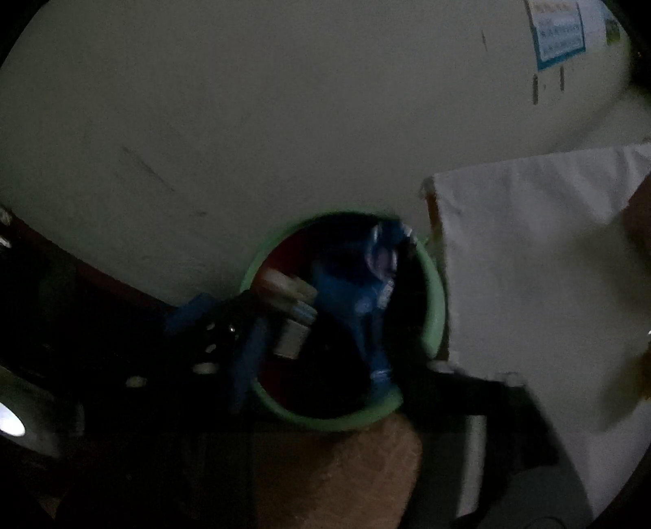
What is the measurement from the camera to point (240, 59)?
0.726ft

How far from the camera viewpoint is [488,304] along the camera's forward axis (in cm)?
18.6

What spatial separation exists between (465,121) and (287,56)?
1.140 ft

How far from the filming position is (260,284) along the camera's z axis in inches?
12.52

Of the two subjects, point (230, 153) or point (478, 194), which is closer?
point (478, 194)

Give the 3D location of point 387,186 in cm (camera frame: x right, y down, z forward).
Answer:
(11.9, -13.2, 44.8)

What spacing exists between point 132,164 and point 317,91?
281 mm

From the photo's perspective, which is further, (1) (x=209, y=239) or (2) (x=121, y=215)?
(1) (x=209, y=239)

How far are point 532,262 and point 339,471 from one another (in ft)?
0.857

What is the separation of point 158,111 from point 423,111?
399 mm

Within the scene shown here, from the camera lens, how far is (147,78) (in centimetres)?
19.0

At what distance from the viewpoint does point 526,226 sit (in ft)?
0.623

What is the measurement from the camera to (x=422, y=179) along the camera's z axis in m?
0.459

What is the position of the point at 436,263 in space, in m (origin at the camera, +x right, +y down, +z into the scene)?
(0.113, 0.007, 0.233)

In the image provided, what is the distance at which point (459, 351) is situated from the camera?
0.602 ft

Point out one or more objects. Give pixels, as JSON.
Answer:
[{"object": "blue wrapper", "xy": [366, 293]}]

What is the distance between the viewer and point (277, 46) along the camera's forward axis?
22.3 centimetres

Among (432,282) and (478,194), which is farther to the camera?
(478,194)
